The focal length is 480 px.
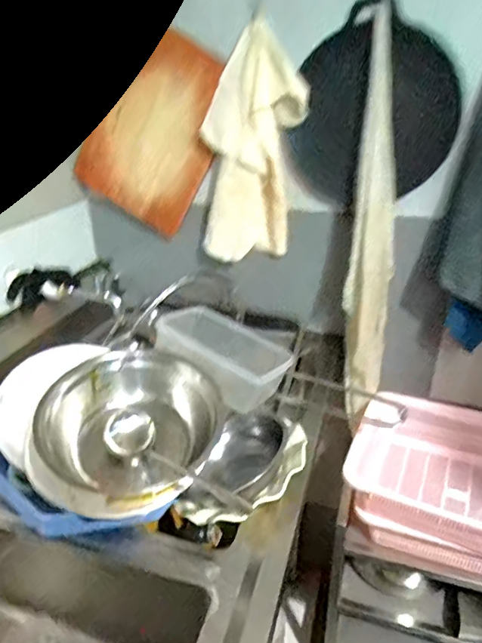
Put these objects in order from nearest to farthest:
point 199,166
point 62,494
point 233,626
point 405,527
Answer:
point 233,626, point 62,494, point 405,527, point 199,166

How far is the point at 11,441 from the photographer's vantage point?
674 mm

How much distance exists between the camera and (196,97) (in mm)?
879

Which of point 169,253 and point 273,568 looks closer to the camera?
point 273,568

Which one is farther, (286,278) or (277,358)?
(286,278)

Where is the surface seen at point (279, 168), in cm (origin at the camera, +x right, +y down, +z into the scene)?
(7.3, -28.9, 89.4)

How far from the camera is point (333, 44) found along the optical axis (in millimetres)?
824

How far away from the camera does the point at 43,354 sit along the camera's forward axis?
30.83 inches

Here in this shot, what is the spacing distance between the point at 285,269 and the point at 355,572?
687 mm

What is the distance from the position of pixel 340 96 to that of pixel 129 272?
583 millimetres

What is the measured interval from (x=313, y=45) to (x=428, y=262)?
0.439m

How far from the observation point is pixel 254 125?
87.1 cm

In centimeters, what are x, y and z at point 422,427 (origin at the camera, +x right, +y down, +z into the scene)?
(38.0, 22.2, 99.9)

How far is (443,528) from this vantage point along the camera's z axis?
801 millimetres

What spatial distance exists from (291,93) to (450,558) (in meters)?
0.877

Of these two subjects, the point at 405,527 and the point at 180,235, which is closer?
the point at 405,527

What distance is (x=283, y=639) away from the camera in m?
1.190

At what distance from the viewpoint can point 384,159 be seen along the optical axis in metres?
0.834

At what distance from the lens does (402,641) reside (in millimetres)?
1099

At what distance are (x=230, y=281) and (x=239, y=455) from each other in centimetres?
43.1

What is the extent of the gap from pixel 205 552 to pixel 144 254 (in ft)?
2.222

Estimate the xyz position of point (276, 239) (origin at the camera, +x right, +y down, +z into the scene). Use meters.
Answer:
(0.074, -0.169, 0.977)

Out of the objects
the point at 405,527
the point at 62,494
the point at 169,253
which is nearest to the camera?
the point at 62,494
